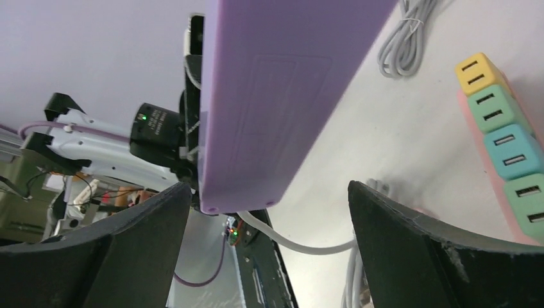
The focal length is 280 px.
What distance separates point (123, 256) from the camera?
3.28 inches

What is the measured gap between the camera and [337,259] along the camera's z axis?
387 mm

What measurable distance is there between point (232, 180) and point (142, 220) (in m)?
0.053

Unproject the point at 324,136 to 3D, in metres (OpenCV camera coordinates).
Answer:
(0.099, -0.034, 0.512)

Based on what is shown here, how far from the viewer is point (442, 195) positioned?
0.984 ft

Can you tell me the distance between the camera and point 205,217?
85.3 centimetres

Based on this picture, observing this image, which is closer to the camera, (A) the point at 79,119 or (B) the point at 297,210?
(A) the point at 79,119

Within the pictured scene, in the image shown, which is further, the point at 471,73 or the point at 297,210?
the point at 297,210

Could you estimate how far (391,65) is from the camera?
412 mm

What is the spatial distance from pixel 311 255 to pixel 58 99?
431 millimetres

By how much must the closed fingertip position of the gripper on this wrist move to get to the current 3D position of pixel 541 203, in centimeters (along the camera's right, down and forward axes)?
(17.5, 1.4, 2.8)

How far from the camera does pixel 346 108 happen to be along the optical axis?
0.490m

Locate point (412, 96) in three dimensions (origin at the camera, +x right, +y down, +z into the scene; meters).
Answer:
(0.196, -0.081, 0.381)

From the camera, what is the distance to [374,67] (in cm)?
46.7

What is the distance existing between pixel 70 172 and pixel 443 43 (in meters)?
0.573

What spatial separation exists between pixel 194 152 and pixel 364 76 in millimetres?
366

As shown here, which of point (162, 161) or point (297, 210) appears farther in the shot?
point (297, 210)

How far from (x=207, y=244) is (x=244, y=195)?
670 mm

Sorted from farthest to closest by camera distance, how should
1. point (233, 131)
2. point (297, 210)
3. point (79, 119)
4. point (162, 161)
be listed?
point (297, 210) > point (79, 119) > point (162, 161) > point (233, 131)

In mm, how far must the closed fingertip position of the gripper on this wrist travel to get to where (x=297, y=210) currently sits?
362

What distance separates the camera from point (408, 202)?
1.080 feet

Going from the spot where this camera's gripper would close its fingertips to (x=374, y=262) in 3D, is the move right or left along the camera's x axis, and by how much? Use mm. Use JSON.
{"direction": "right", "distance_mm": 43}

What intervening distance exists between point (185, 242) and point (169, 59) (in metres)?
0.581

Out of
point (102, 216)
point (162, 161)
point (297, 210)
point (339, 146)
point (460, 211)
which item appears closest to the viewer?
point (460, 211)

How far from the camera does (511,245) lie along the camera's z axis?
0.067 meters

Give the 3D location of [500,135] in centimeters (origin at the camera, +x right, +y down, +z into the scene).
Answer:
(17.6, -1.5, 21.0)

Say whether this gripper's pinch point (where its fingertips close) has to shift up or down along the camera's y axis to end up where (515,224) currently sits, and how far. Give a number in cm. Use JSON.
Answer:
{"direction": "down", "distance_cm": 4.1}
